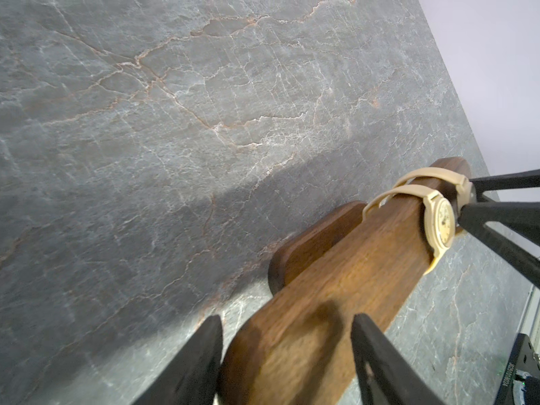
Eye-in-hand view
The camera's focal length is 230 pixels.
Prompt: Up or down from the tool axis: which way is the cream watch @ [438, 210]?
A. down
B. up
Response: B. up

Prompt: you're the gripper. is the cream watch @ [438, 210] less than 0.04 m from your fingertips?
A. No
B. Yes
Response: A. No

